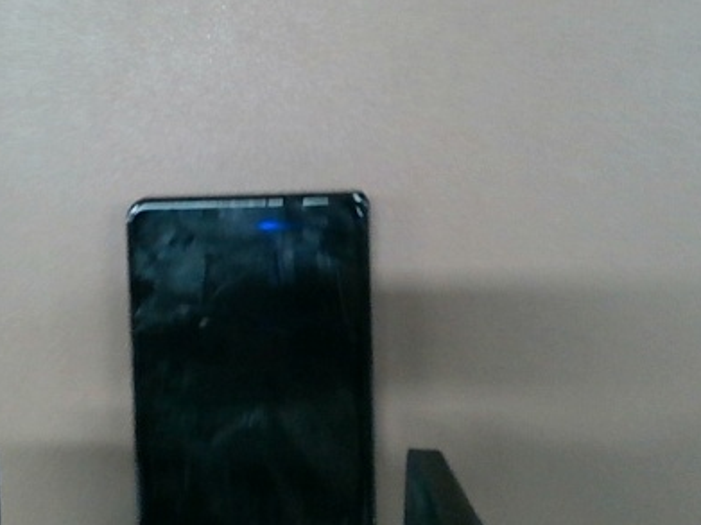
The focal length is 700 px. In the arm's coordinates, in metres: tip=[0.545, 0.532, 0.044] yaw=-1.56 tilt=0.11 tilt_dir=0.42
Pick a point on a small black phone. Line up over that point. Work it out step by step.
Small black phone: pixel (251, 332)
Spot straight below the gripper: (220, 420)
Error right in the picture ≈ 0.009 m
Error up in the picture ≈ 0.026 m
Picture right, in the arm's axes = (cos(yaw), sin(yaw)) = (cos(-1.56), sin(-1.56)) = (0.011, -1.000)
Picture up, in the arm's axes = (-sin(yaw), cos(yaw)) = (1.000, 0.011)
Move = error right * picture right + error up * picture up = 0.009 * (0.011, -1.000) + 0.026 * (1.000, 0.011) = (0.026, -0.009) m
New position = tip + move = (0.545, 0.532) + (0.026, -0.009) = (0.571, 0.523) m
Length of the move = sqrt(0.026^2 + (-0.009)^2) = 0.028 m
Lined up to begin with (within 0.02 m)? 0.028 >= 0.02, so no
